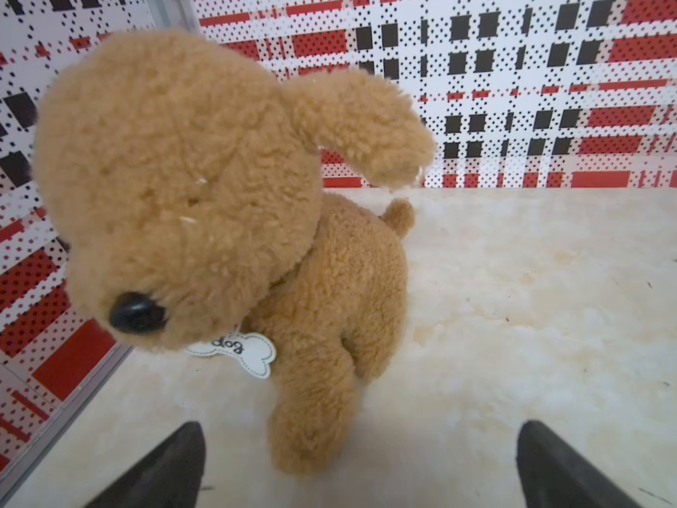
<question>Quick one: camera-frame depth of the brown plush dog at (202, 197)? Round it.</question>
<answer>Roughly 0.12 metres.</answer>
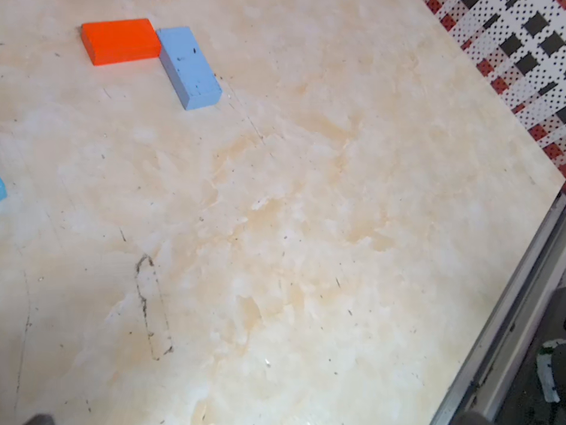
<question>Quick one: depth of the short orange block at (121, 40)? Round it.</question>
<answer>Roughly 0.28 metres.</answer>
